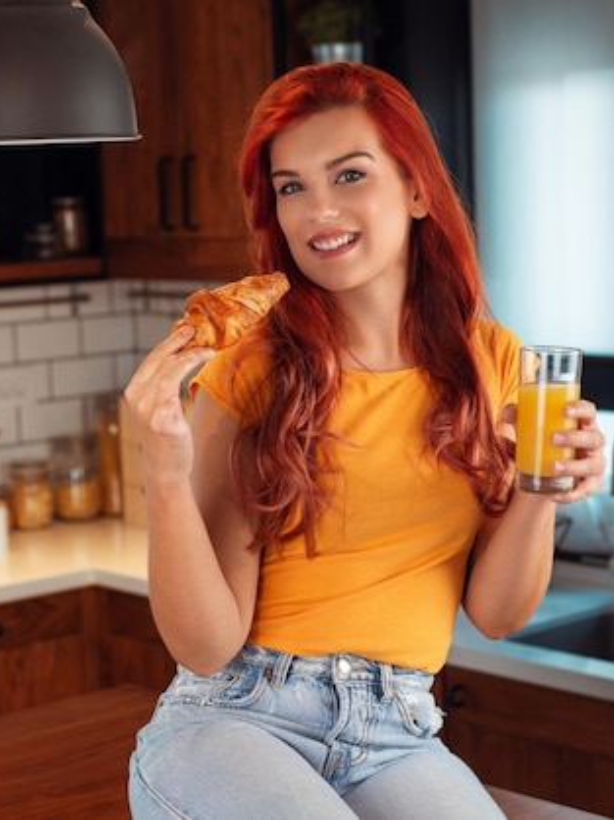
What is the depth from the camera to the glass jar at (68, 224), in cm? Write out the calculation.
Edges: (67, 195), (72, 254)
Actual span parallel to the image plane ≈ 15.7 cm
Span in pixels = √((72 − 67)² + (254 − 195)²) = 59 px
Focal length ≈ 1820 px
Depth = focal length × actual span / span in pixels = 1820 × 15.7 / 59 = 484.3 cm
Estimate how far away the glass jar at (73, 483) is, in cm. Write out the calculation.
Edges: (71, 435), (79, 521)
Actual span parallel to the image plane ≈ 23.3 cm
Span in pixels = √((79 − 71)² + (521 − 435)²) = 86 px
Depth = focal length × actual span / span in pixels = 1820 × 23.3 / 86 = 493.1 cm
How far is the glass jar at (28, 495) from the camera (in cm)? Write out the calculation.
Edges: (28, 461), (33, 530)
Actual span parallel to the image plane ≈ 18.4 cm
Span in pixels = √((33 − 28)² + (530 − 461)²) = 69 px
Depth = focal length × actual span / span in pixels = 1820 × 18.4 / 69 = 485.3 cm
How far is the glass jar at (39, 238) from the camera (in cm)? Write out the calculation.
Edges: (41, 222), (40, 259)
Actual span parallel to the image plane ≈ 9.9 cm
Span in pixels = √((41 − 40)² + (259 − 222)²) = 37 px
Depth = focal length × actual span / span in pixels = 1820 × 9.9 / 37 = 487.0 cm
